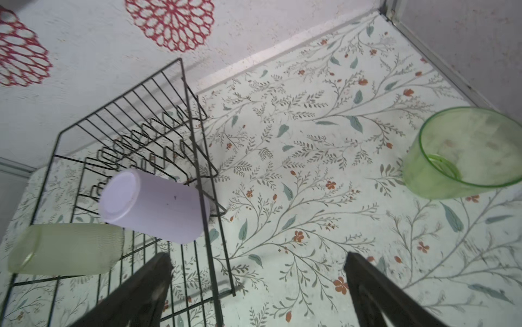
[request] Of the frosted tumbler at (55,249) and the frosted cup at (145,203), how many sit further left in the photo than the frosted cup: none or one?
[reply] one
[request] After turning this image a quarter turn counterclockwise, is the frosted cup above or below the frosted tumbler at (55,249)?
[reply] above
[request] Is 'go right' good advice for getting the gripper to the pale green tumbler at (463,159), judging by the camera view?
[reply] yes
